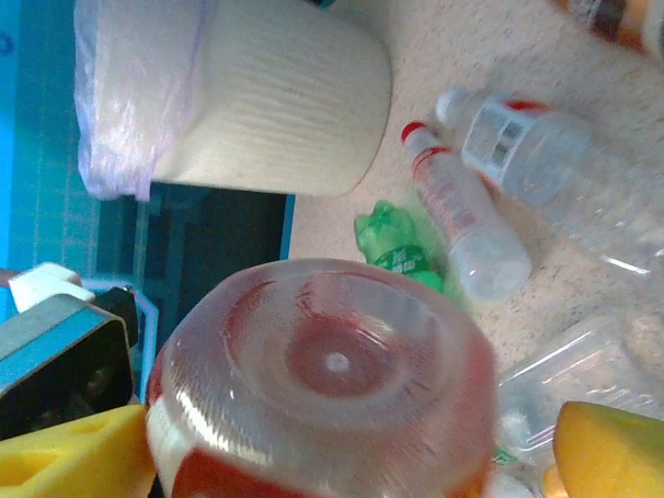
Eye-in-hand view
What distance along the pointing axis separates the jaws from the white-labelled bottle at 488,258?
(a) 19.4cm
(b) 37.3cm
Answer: a
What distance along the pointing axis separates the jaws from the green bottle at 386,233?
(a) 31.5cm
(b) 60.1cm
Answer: a
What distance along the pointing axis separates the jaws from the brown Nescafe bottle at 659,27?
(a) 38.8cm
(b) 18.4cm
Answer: b
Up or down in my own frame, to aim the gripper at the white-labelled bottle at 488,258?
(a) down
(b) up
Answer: a
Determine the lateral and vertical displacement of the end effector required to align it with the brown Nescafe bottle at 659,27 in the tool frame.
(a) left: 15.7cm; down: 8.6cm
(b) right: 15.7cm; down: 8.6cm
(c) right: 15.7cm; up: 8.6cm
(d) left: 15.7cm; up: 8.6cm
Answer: c
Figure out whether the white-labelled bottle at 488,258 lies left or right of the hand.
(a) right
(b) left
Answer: a
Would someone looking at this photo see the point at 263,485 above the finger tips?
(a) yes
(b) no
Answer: b
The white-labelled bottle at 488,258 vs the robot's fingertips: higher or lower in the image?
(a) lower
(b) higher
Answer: b
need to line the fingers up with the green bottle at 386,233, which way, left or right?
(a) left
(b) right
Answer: b
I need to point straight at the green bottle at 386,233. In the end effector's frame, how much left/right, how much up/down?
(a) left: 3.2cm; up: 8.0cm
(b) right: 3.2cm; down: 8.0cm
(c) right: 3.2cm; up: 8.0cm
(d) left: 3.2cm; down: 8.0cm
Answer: b
